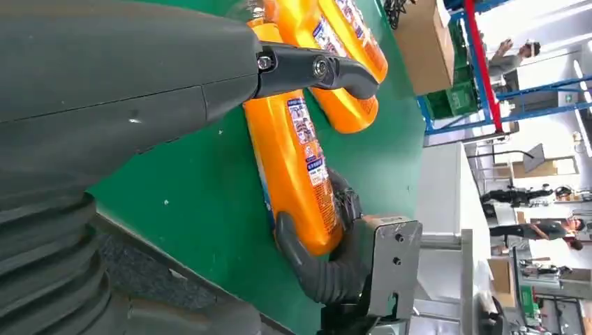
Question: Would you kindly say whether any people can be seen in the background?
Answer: Yes, there are people in the background.

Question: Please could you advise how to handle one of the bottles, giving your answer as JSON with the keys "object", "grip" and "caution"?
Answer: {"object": "bottle", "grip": "hold it gently but firmly around the body", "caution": "avoid squeezing hard, and do not knock the neighbouring bottles"}

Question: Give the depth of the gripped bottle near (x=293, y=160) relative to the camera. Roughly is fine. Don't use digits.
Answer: three hundred eleven millimetres

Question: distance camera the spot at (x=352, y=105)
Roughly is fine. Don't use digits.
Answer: four hundred thirty-four millimetres

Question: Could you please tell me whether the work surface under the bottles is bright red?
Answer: No, the surface under the bottles is green.

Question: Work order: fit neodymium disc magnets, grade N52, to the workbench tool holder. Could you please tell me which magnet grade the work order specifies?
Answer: Grade N52

